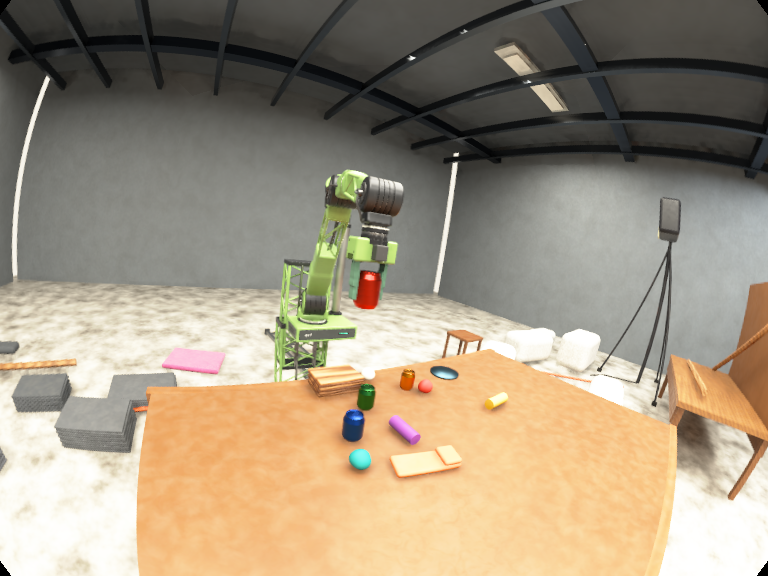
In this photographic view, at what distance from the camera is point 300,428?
0.741 m

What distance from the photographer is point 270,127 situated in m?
5.345

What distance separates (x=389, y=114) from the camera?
635.7 cm

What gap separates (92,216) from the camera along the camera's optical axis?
11.495 feet

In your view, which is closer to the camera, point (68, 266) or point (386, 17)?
point (386, 17)

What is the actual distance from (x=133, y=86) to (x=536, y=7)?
725.7cm

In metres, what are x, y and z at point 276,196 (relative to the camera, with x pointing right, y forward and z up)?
(-2.420, 5.857, 2.060)

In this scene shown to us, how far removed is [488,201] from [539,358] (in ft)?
16.663

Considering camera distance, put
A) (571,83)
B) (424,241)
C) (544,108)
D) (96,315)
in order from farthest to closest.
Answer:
(424,241) > (544,108) > (571,83) > (96,315)

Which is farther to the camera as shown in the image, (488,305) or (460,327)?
(488,305)

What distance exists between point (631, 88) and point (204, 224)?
8.459m

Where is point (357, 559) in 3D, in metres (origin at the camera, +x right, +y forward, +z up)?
(-0.049, 0.355, -0.505)

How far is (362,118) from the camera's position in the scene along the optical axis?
651.4 centimetres

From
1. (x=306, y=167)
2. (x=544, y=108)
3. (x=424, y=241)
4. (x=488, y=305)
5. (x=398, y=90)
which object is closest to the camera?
(x=544, y=108)

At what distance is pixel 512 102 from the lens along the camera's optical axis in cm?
451.5

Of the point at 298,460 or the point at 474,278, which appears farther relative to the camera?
the point at 474,278

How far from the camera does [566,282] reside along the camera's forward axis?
18.435 feet

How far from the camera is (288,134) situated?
5.622 meters

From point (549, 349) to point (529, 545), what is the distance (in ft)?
14.117

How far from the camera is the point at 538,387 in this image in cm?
120.4

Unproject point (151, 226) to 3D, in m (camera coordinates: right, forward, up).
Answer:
(-4.815, 4.402, 1.274)

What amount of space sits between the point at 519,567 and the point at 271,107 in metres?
7.333

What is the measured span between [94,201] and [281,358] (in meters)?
6.102
